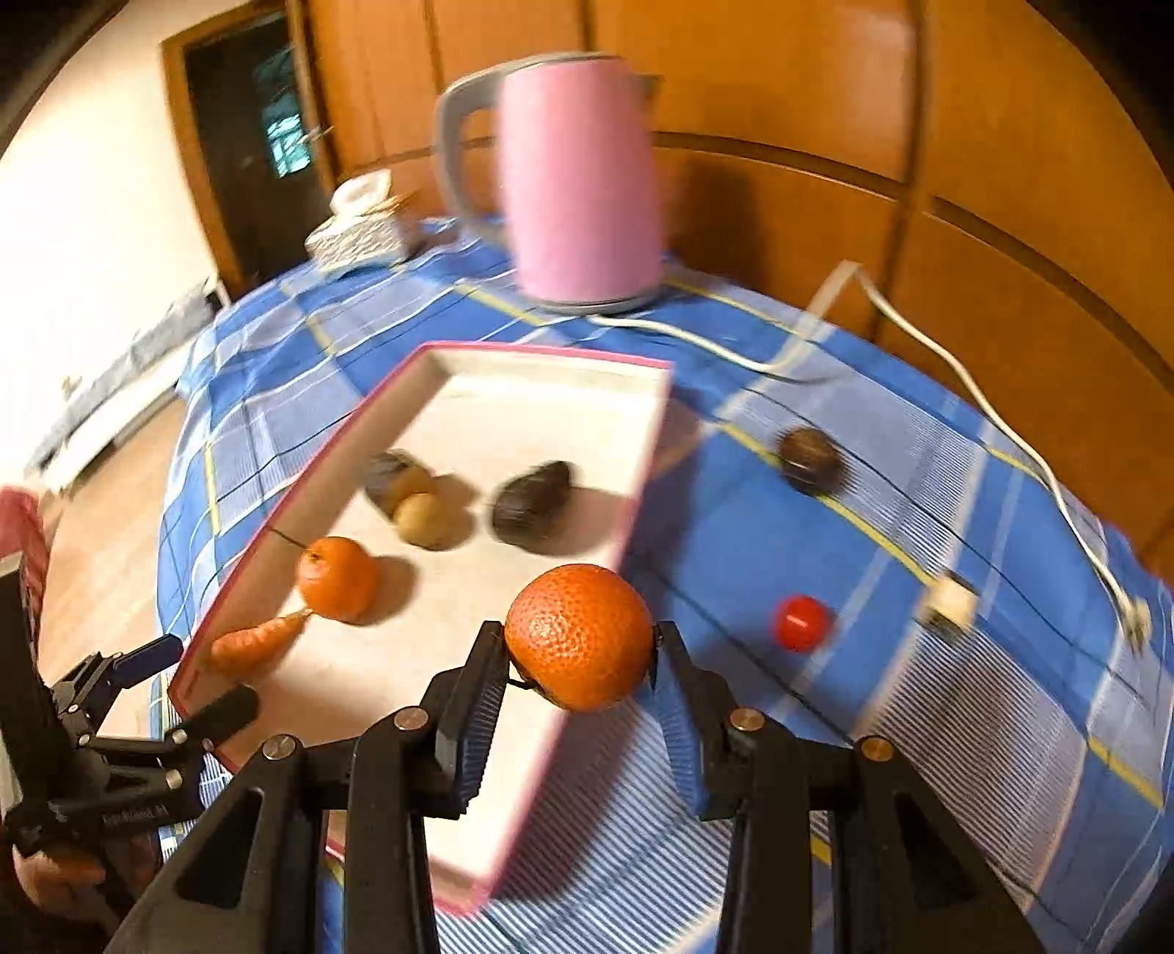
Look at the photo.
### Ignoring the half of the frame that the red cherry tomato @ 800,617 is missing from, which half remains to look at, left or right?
Right

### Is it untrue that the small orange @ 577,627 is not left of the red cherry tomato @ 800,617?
Yes

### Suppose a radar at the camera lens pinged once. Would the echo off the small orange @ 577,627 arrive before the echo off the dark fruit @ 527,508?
Yes

